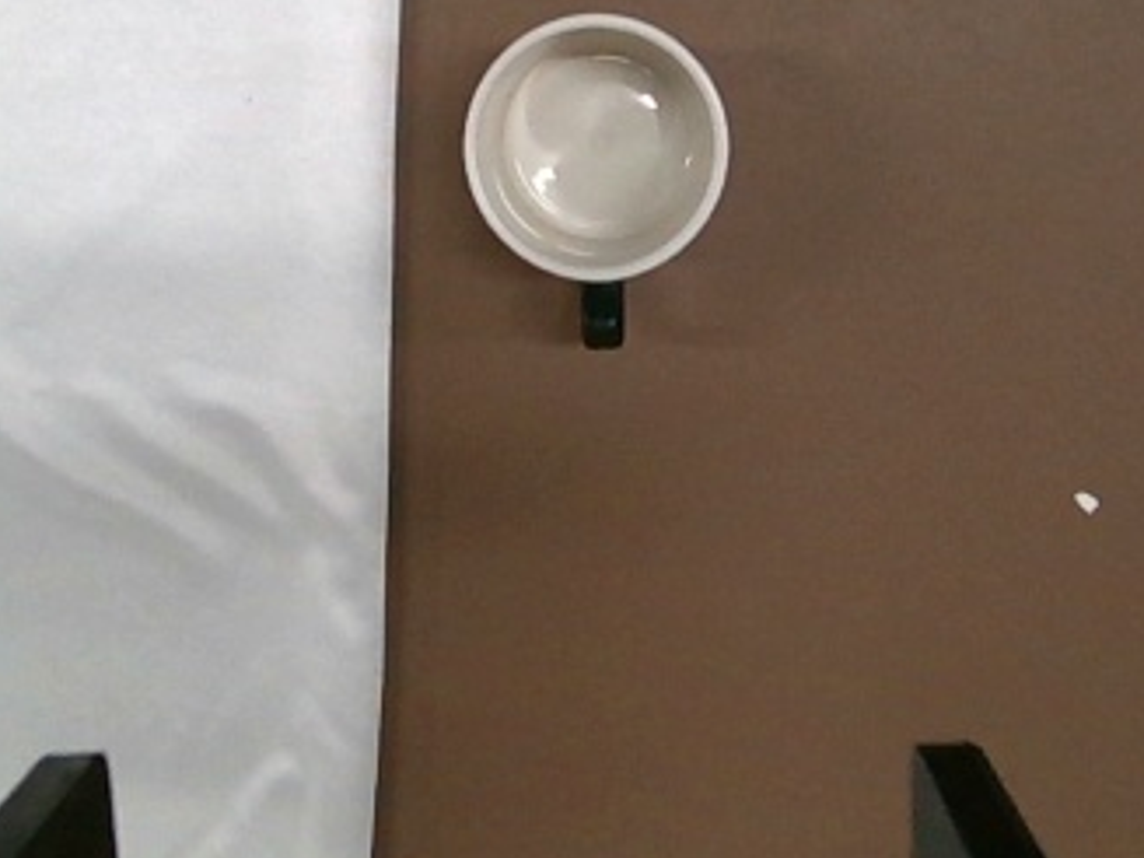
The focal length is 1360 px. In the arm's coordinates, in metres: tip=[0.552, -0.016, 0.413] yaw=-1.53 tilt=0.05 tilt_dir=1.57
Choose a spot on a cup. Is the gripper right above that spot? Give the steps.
Cup: pixel (592, 120)
Going straight down, the gripper lands at: (613, 326)
Gap right in the image ≈ -0.010 m
Gap up in the image ≈ 0.077 m
Image right, in the arm's axes = (cos(yaw), sin(yaw)) = (cos(-1.53), sin(-1.53)) = (0.041, -0.999)
Image up, in the arm's axes = (-sin(yaw), cos(yaw)) = (0.999, 0.041)
Move = gap right × image right + gap up × image up = -0.010 × (0.041, -0.999) + 0.077 × (0.999, 0.041) = (0.077, 0.013) m
New position = tip + move = (0.552, -0.016) + (0.077, 0.013) = (0.629, -0.003) m
Length of the move = √(0.077² + 0.013²) = 0.078 m
Lined up (within 0.02 m)? 0.078 ≥ 0.02, so no
